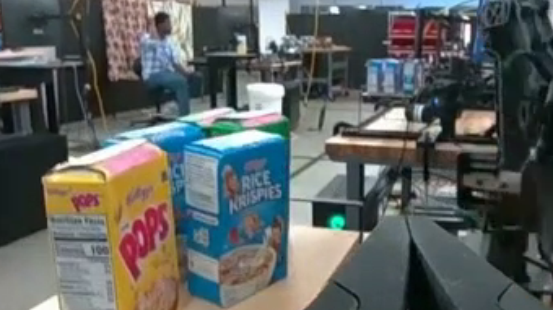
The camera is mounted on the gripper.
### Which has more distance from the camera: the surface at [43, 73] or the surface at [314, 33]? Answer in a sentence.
I'd go with the surface at [314, 33].

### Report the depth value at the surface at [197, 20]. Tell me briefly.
Looks like 5.45 meters.

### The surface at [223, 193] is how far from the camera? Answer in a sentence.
I'd estimate 0.39 meters.

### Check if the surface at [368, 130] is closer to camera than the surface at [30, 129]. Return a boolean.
True

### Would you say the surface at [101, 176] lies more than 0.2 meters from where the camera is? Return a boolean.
True

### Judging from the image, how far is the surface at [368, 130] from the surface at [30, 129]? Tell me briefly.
Somewhere around 2.99 meters.

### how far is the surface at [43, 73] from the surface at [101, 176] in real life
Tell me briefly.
Just about 4.14 meters.

